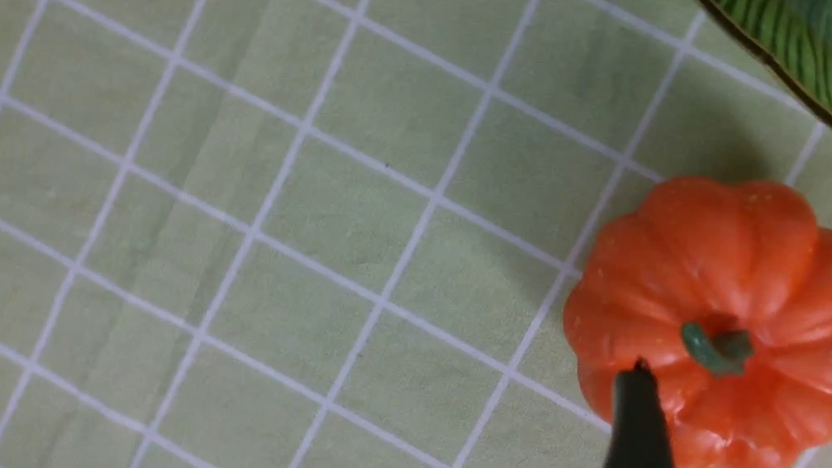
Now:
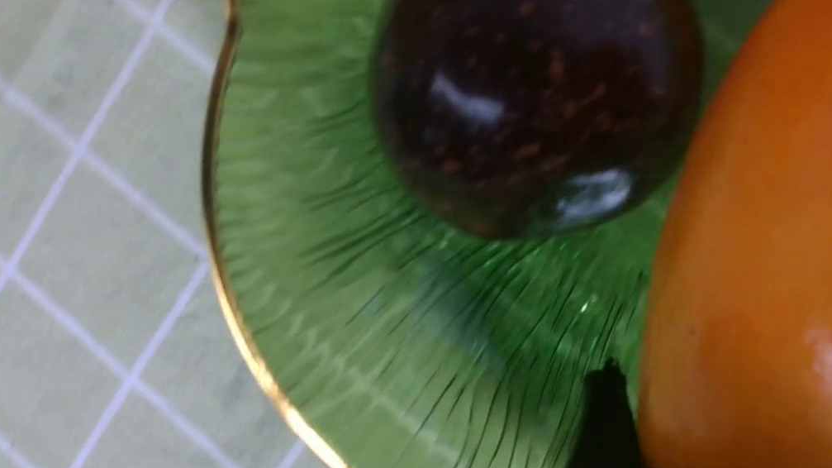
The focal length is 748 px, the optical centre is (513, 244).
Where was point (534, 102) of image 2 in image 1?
out of view
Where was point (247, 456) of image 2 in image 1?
[602, 137]
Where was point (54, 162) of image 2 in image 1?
out of view
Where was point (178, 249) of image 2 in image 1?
out of view
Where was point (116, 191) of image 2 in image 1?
out of view
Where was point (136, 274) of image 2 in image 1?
out of view
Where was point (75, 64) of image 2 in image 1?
out of view
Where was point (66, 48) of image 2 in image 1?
out of view
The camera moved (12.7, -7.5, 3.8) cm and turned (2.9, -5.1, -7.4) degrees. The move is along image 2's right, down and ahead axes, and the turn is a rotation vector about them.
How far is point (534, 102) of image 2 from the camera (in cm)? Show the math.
In image 1: out of view, so can't triangulate
Depth ≈ 13.2 cm
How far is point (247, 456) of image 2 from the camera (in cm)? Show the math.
In image 1: (602, 137)
Lens distortion: small
Without the rotation = (602, 137) rotated by (-2.9, 5.1, 7.4) degrees = (680, 191)
Disparity in x = 680 − 247 = 433 px
Pixels from centre = 680 − 513 = 167 px
Depth = (focal length × move right − pixels from centre × move ahead) ÷ disparity = (748 × 12.7 − 167 × 3.8) ÷ 433 = (9499.6 − 634.6) ÷ 433 = 8865 ÷ 433 = 20.5 cm
